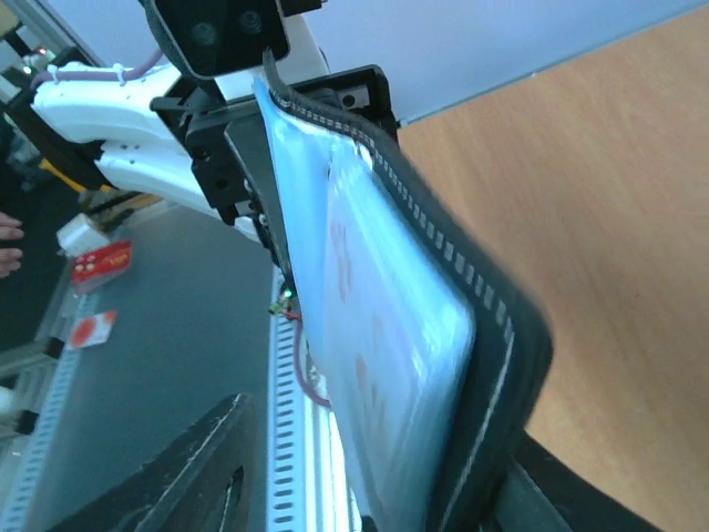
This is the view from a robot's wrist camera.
is point (x=99, y=241) further away than 60cm from cam
(yes/no) Yes
which is nearer, point (x=37, y=171) or point (x=114, y=111)
Tell me briefly. Point (x=114, y=111) is nearer the lens.
Between point (x=482, y=324) and point (x=473, y=177), what's closest to the camera? Tell me briefly. Point (x=482, y=324) is closer.
is point (x=278, y=382) closer than 30cm to the camera
(yes/no) No
how far away is point (x=641, y=397) from the camera in this shot
Tell me briefly. Depth: 34.1cm.
